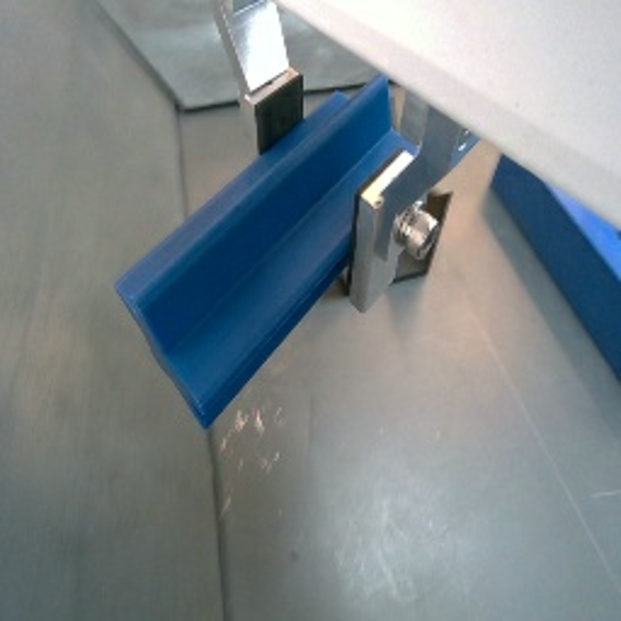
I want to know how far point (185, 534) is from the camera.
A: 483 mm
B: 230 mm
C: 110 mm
B
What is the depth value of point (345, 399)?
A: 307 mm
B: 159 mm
A
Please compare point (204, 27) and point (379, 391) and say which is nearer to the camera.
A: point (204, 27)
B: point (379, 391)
B
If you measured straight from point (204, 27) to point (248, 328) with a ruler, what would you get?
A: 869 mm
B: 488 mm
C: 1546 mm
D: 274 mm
B
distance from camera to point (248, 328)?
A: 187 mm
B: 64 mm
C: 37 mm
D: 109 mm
D
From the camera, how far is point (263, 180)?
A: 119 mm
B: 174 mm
A
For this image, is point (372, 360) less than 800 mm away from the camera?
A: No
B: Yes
B
